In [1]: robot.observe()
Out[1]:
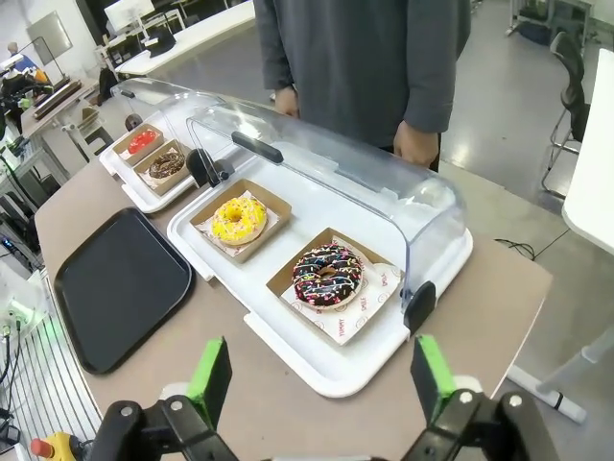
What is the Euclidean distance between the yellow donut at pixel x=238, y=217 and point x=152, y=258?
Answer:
About 0.187 m.
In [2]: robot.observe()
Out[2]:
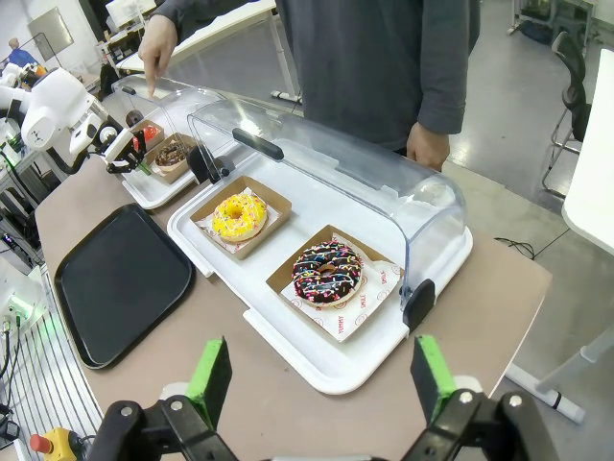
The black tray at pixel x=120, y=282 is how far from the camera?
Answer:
About 0.574 m.
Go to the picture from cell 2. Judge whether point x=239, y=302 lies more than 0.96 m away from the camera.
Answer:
No.
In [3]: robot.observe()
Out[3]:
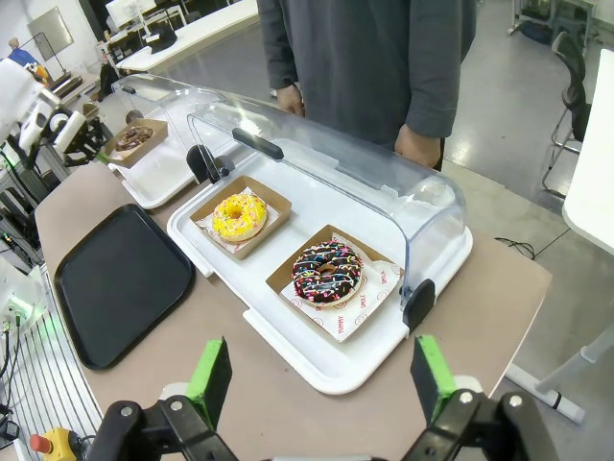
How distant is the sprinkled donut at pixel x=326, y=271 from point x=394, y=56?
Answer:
About 0.376 m.
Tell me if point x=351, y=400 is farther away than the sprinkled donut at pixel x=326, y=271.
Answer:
No.
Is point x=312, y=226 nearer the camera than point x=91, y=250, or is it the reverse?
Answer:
Point x=312, y=226.
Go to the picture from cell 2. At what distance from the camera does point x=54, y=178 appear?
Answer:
About 2.035 m.
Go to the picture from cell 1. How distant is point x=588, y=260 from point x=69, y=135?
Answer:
About 3.129 m.
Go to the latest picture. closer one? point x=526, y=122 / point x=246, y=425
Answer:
Point x=246, y=425.
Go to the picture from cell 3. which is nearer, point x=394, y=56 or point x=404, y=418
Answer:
Point x=404, y=418.
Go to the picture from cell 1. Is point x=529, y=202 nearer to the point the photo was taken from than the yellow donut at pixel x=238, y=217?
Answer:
No.
